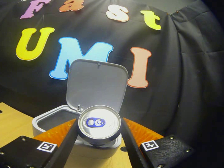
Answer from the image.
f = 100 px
In the depth comparison of the grey garbage bin located at (89, 149) and the pop can located at (99, 124), the closer one is the pop can.
The straight-line distance between the pop can located at (99, 124) and the grey garbage bin located at (89, 149) is 9.9 cm.
The z-distance from the camera to the spot at pixel (72, 69) is 30.5 cm.
In this image, the depth of the spot at pixel (169, 46) is roughly 64.9 cm.
